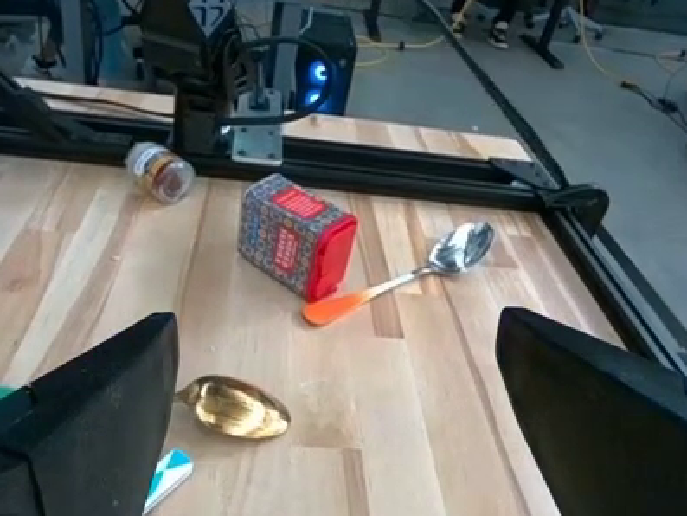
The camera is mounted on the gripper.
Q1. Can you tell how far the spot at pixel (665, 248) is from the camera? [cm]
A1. I'd say 244.2cm.

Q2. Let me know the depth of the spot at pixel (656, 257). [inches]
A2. The camera is 93.6in from the spot at pixel (656, 257).

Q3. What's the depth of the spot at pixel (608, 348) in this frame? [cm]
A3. Its depth is about 9.0cm.

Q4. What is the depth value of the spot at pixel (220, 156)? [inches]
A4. It's about 21.8in away.

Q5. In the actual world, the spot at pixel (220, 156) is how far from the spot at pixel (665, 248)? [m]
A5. It's about 2.383m.

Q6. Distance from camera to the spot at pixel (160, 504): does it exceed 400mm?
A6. No

